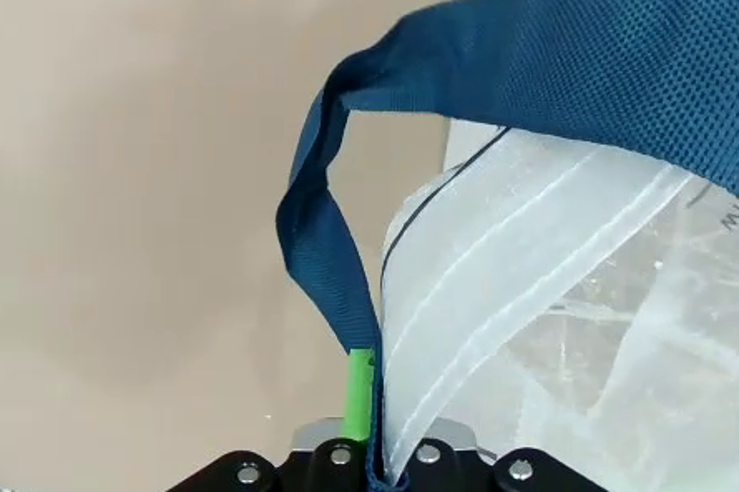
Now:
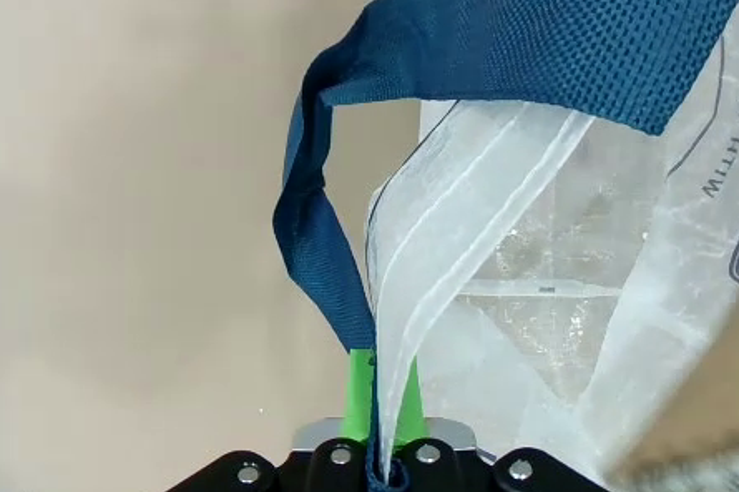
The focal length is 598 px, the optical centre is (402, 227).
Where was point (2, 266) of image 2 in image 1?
[13, 256]
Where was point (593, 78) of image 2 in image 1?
[687, 130]
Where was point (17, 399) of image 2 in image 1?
[18, 391]
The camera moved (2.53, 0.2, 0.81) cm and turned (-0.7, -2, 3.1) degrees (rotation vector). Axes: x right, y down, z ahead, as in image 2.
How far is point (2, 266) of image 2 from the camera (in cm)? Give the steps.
Match in image 1: (13, 256)
Lens distortion: too large to triangulate
Estimated depth ≈ 35.1 cm
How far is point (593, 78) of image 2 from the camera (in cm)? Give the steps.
Match in image 1: (687, 130)
Lens distortion: too large to triangulate
Estimated depth ≈ 9.6 cm
